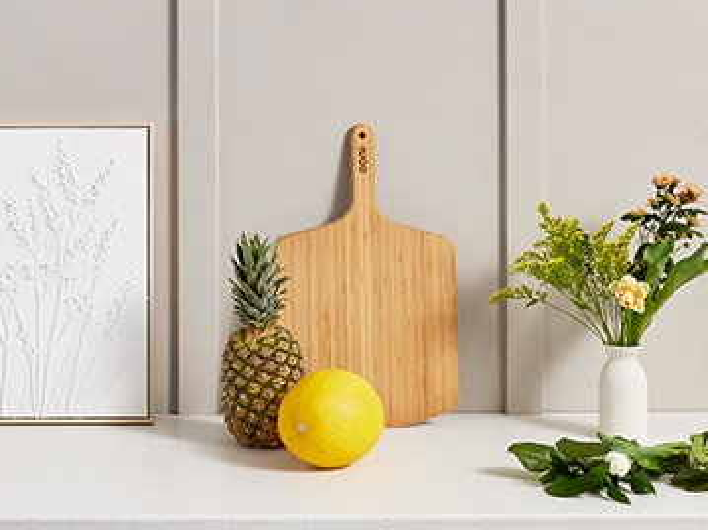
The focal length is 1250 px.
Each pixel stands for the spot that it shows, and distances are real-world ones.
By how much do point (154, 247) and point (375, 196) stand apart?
17.6 inches

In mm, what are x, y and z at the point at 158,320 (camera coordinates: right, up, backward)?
(-386, -109, -2452)

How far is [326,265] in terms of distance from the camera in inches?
96.5

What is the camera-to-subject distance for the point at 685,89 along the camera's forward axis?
256cm

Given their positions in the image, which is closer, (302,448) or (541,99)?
(302,448)

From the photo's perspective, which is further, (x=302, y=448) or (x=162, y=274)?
(x=162, y=274)

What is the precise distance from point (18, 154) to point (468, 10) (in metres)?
0.92

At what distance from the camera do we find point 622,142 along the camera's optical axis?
8.36 feet

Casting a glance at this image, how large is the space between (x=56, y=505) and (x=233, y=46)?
103 centimetres

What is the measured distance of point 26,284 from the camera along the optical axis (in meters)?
2.38

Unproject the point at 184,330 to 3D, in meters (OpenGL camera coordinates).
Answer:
(-0.33, -0.13, -2.44)

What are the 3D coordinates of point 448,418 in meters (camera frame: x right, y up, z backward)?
(0.18, -0.30, -2.49)

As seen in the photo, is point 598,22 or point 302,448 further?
point 598,22

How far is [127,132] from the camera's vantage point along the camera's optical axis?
2427mm

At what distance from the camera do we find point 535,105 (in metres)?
2.51

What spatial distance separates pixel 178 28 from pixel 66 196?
1.29ft

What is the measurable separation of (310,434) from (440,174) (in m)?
0.70

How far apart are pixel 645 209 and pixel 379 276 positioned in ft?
1.77

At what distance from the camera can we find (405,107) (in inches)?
98.7

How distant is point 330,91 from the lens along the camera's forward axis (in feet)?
8.17

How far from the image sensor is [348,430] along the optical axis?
2.05 meters
